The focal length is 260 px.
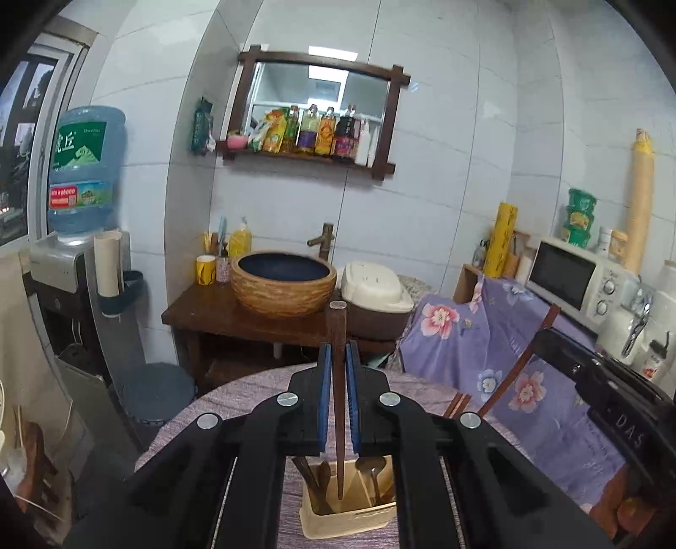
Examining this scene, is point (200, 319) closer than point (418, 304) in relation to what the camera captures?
Yes

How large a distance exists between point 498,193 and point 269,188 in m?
1.170

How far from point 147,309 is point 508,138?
1.878 metres

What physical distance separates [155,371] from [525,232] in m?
1.673

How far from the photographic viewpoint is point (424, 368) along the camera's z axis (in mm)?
793

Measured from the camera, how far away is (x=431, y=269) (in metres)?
1.260

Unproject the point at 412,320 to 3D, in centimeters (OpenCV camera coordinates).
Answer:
(26.2, 13.1, 88.4)

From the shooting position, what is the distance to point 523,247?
96.3cm

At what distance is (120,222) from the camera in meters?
0.634

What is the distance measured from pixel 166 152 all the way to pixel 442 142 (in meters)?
1.145

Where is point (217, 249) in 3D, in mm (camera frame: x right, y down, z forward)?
(-526, -148, 1039)

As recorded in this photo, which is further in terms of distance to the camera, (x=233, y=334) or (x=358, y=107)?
(x=358, y=107)

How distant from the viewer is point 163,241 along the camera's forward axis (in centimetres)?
68.6

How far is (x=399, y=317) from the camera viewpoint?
767 mm

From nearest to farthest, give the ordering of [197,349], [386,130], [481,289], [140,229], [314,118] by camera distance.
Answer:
[140,229] → [197,349] → [314,118] → [386,130] → [481,289]

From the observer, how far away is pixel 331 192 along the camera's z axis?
1.080m

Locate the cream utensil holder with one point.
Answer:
[347,522]

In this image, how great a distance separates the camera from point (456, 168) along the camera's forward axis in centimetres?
108.2
